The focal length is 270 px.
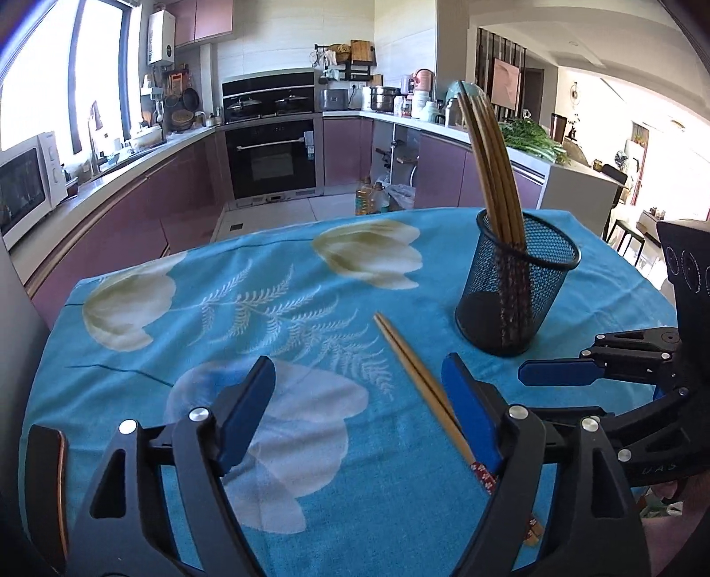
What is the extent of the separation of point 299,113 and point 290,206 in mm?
816

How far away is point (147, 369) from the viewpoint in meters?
0.17

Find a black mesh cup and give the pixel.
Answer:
(517,284)

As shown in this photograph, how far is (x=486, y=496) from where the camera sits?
0.12 m

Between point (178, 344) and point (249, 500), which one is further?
point (178, 344)

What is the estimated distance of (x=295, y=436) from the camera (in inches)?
5.99

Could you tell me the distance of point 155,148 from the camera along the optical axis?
1100 mm

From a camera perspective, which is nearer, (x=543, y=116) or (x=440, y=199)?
(x=440, y=199)

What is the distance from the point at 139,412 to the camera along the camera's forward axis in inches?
5.64

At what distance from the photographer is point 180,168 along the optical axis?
1111 mm

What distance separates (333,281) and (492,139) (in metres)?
0.20

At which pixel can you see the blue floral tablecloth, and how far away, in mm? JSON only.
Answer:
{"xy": [266, 311], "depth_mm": 238}

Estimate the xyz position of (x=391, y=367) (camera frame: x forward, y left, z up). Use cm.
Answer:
(19.8, -2.5, -6.0)

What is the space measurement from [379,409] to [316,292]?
13.0 cm

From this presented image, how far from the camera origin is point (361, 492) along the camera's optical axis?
0.12 metres

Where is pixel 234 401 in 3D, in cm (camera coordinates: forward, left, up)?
(7.9, 4.1, -3.9)

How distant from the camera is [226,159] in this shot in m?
1.93

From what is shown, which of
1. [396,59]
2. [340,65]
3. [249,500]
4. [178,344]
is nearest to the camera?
[249,500]

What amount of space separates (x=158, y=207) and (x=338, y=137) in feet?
5.61
